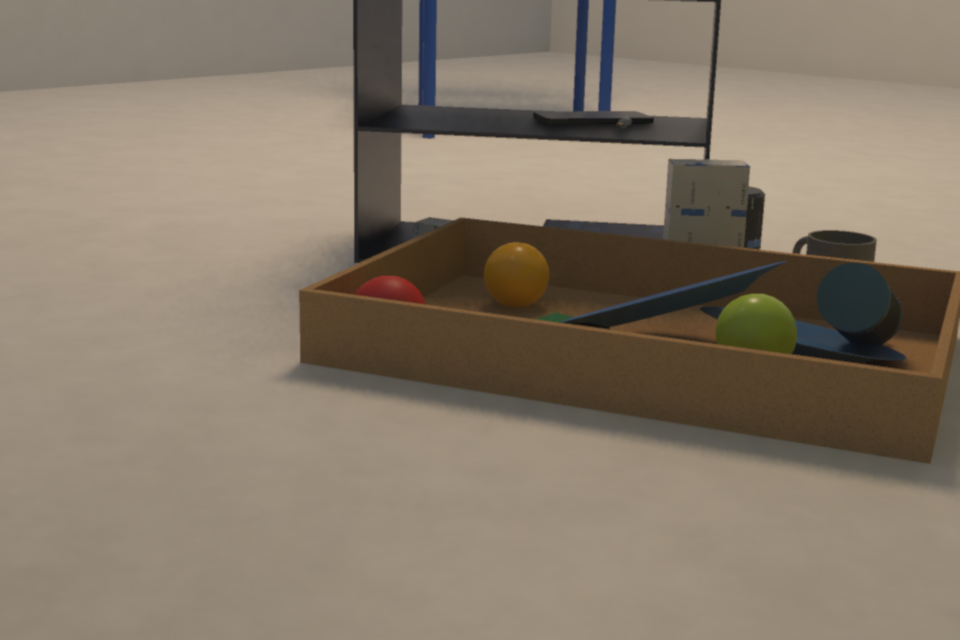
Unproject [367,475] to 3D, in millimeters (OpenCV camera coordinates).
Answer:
(-89, 123, 1022)

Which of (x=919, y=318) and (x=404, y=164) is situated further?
(x=404, y=164)

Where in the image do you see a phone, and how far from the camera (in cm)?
(591, 117), 172.2 cm

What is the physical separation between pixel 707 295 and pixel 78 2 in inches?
109.54

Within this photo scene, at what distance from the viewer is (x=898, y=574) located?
880 millimetres

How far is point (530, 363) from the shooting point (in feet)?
3.909

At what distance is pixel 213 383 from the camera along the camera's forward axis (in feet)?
4.015

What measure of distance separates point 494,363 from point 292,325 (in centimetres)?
30.4

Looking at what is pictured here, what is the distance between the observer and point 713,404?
113.3 centimetres

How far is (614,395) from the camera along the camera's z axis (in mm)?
1167

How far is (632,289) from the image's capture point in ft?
5.086

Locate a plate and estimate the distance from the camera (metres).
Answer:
(675, 299), 1.209 metres

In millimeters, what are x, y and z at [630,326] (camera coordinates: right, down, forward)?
(167, 7, 1430)

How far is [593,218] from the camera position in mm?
2006

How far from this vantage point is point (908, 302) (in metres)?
1.429

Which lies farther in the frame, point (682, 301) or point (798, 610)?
point (682, 301)

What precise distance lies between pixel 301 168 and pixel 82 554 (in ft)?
5.130

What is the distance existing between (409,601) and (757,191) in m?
0.977

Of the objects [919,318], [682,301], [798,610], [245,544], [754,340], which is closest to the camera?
[798,610]
